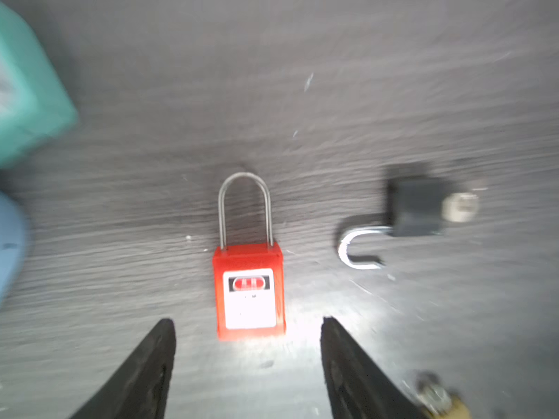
Width of the red padlock at [247, 265] please.
[A] 2.1 inches [B] 3.0 inches [C] 4.2 inches [D] 1.5 inches
Answer:
D
